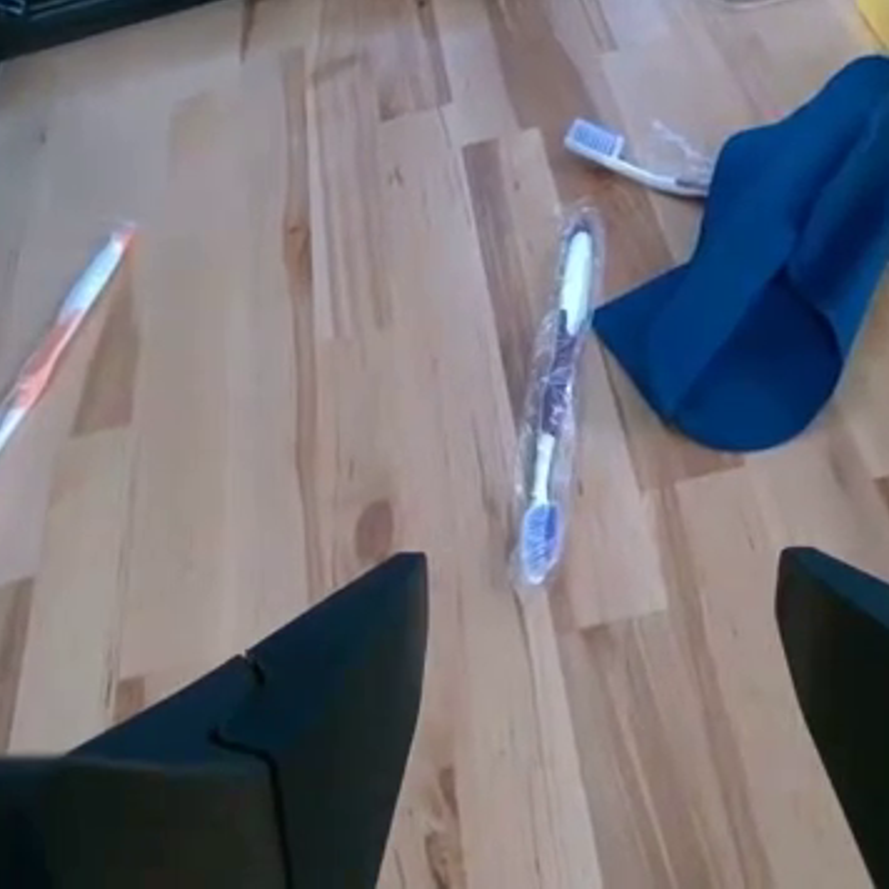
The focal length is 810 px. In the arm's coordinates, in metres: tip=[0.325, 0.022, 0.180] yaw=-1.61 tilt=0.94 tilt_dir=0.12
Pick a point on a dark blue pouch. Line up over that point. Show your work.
Dark blue pouch: pixel (787, 253)
Going straight down, the gripper lands at: (697, 800)
Offset right in the picture ≈ 0.060 m
Offset up in the picture ≈ 0.208 m
Picture right, in the arm's axes = (cos(yaw), sin(yaw)) = (cos(-1.61), sin(-1.61)) = (-0.039, -0.999)
Picture up, in the arm's axes = (-sin(yaw), cos(yaw)) = (0.999, -0.039)
Move = offset right · picture right + offset up · picture up = 0.060 · (-0.039, -0.999) + 0.208 · (0.999, -0.039) = (0.205, -0.068) m
Goal = tip + move = (0.325, 0.022) + (0.205, -0.068) = (0.530, -0.046) m
Length of the move = √(0.205² + (-0.068)²) = 0.216 m
Lined up to begin with (within 0.02 m)? 0.216 ≥ 0.02, so no
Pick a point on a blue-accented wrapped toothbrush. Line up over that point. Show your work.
Blue-accented wrapped toothbrush: pixel (550, 403)
Going straight down, the gripper lands at: (697, 800)
Offset right in the picture ≈ -0.046 m
Offset up in the picture ≈ 0.156 m
Picture right, in the arm's axes = (cos(yaw), sin(yaw)) = (cos(-1.61), sin(-1.61)) = (-0.039, -0.999)
Picture up, in the arm's axes = (-sin(yaw), cos(yaw)) = (0.999, -0.039)
Move = offset right · picture right + offset up · picture up = -0.046 · (-0.039, -0.999) + 0.156 · (0.999, -0.039) = (0.158, 0.040) m
Goal = tip + move = (0.325, 0.022) + (0.158, 0.040) = (0.483, 0.062) m
Length of the move = √(0.158² + 0.040²) = 0.163 m
Lined up to begin with (within 0.02 m)? 0.163 ≥ 0.02, so no
